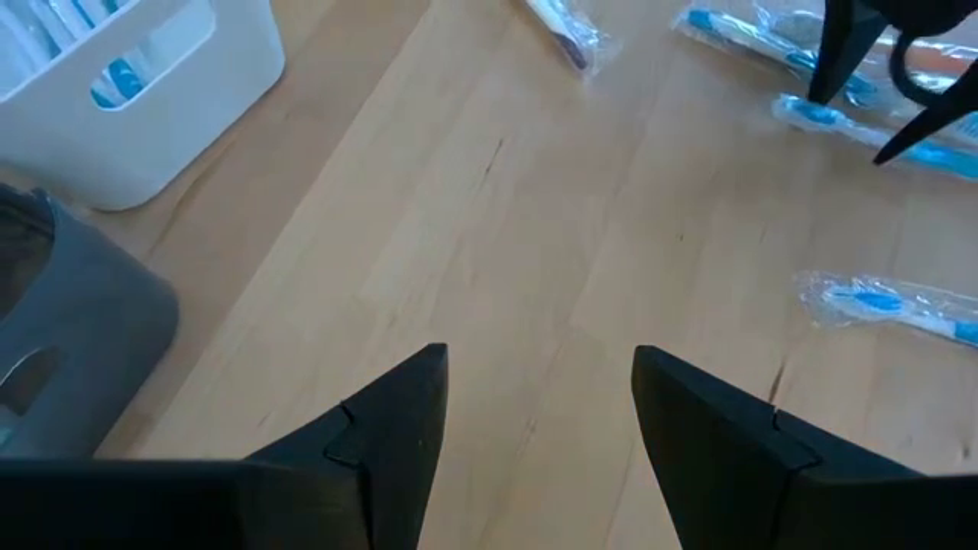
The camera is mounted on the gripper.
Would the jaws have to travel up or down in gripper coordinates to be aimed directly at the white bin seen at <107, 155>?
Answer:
up
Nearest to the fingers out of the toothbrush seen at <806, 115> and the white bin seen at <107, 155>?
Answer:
the white bin
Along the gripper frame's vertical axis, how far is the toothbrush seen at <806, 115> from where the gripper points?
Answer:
1.9 inches up
